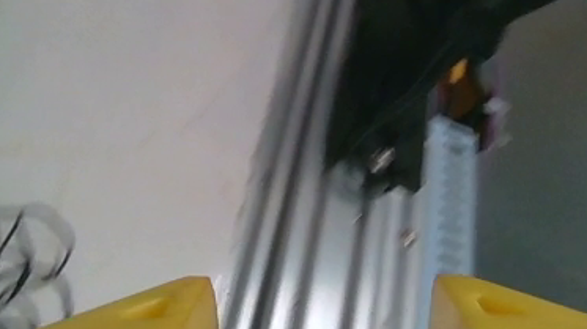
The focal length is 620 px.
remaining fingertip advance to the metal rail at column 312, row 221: 0.215 meters
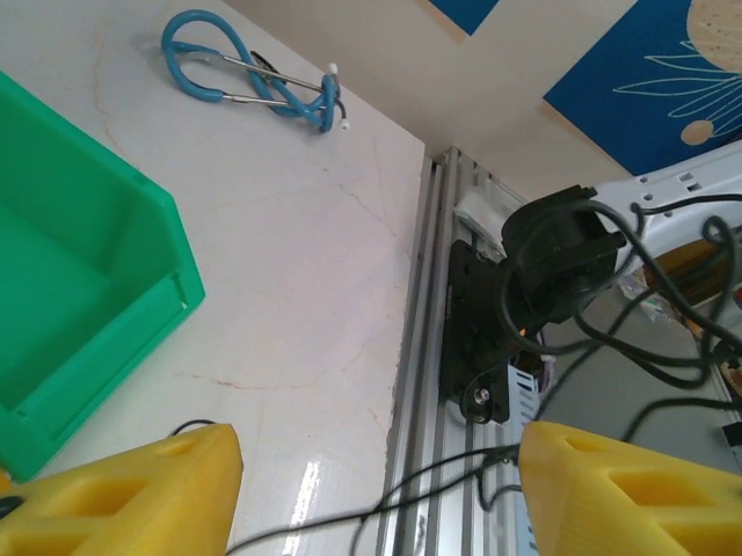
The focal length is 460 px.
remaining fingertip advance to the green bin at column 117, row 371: 0.099 meters
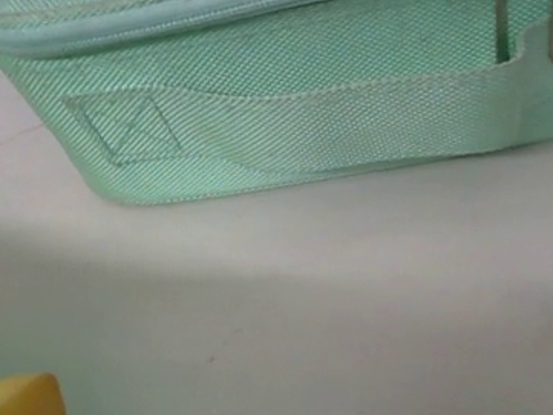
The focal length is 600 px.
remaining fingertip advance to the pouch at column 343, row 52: 0.107 meters
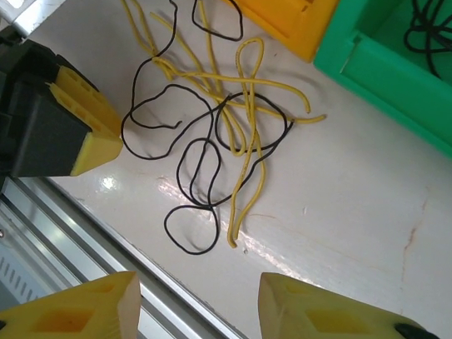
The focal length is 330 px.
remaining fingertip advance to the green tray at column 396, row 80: 0.079 meters
